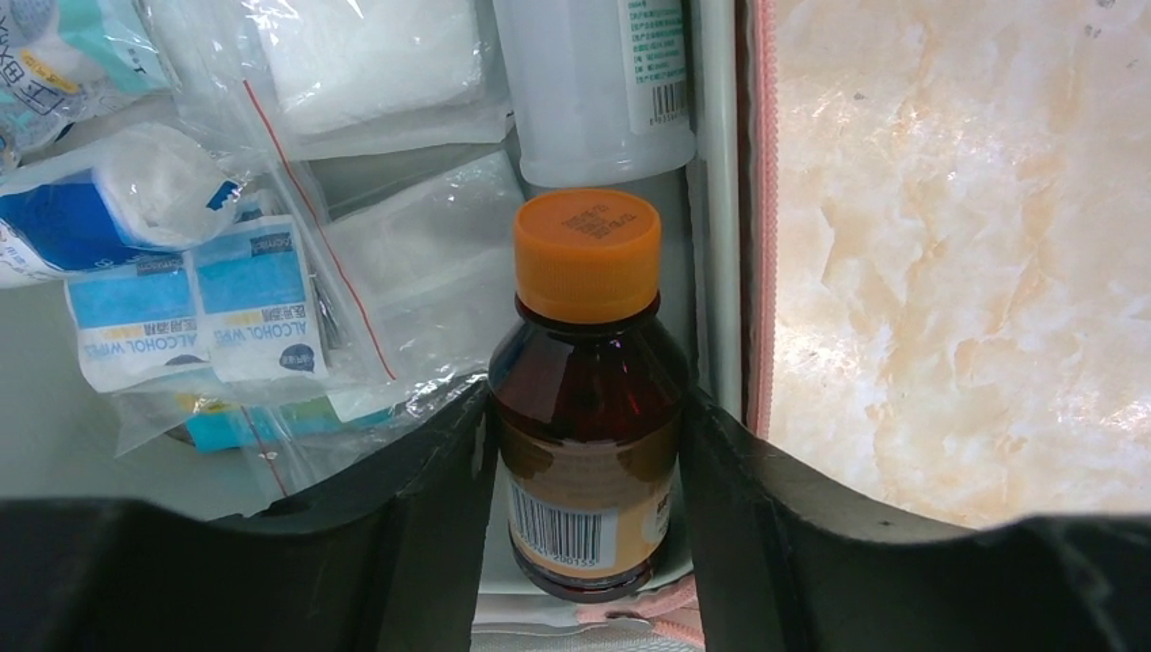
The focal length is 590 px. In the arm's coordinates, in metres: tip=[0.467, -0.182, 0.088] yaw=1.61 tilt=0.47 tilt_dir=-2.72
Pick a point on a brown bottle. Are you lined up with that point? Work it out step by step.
Brown bottle: pixel (589, 366)
Spot straight below the gripper: (585, 402)
Offset right in the image ≈ 0.005 m
Offset up in the image ≈ 0.025 m
Image right, in the arm's axes = (cos(yaw), sin(yaw)) = (cos(1.61), sin(1.61)) = (-0.039, 0.999)
Image up, in the arm's axes = (-sin(yaw), cos(yaw)) = (-0.999, -0.039)
Move = offset right × image right + offset up × image up = 0.005 × (-0.039, 0.999) + 0.025 × (-0.999, -0.039) = (-0.025, 0.004) m
New position = tip + move = (0.467, -0.182) + (-0.025, 0.004) = (0.442, -0.178) m
Distance to move = √((-0.025)² + 0.004²) = 0.025 m
Lined up (within 0.02 m)? 0.025 ≥ 0.02, so no
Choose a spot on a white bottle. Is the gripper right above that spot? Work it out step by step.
White bottle: pixel (593, 50)
Spot straight below the gripper: (585, 402)
Offset right in the image ≈ -0.002 m
Offset up in the image ≈ 0.081 m
Image right, in the arm's axes = (cos(yaw), sin(yaw)) = (cos(1.61), sin(1.61)) = (-0.039, 0.999)
Image up, in the arm's axes = (-sin(yaw), cos(yaw)) = (-0.999, -0.039)
Move = offset right × image right + offset up × image up = -0.002 × (-0.039, 0.999) + 0.081 × (-0.999, -0.039) = (-0.081, -0.005) m
New position = tip + move = (0.467, -0.182) + (-0.081, -0.005) = (0.386, -0.187) m
Distance to move = √((-0.081)² + (-0.005)²) = 0.081 m
Lined up (within 0.02 m)? 0.081 ≥ 0.02, so no
